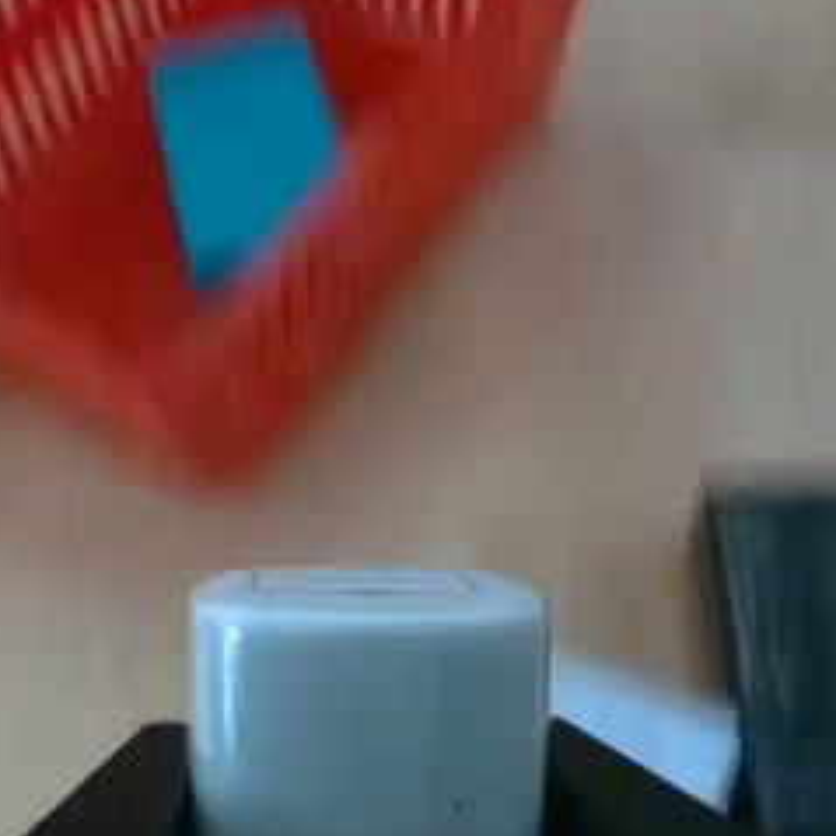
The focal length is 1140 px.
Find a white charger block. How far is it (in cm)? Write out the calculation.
Position in the image: (365, 767)
Opposite edges: (193, 806), (543, 813)
Apparent span = sqrt((543 - 193)**2 + (813 - 806)**2) = 350 px
Physical span ~ 2.6 cm
Depth = focal length * physical span / apparent span = 1140 * 2.6 / 350 = 8.5 cm
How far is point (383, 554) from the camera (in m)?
0.205
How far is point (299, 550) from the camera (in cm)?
20.8
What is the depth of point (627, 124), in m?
0.248
